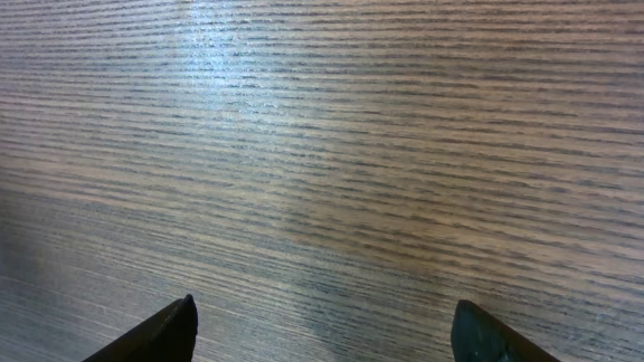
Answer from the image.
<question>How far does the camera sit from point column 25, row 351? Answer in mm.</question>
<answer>That's 179 millimetres.</answer>
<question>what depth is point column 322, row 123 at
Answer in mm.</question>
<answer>109 millimetres or so.</answer>
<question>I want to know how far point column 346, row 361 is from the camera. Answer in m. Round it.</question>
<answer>0.12 metres or so.</answer>
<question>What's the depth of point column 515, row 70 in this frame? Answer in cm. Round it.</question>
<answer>The depth is 9 centimetres.</answer>
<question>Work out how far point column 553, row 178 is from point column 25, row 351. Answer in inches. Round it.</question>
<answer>9 inches</answer>
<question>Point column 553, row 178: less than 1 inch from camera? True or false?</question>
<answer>False.</answer>
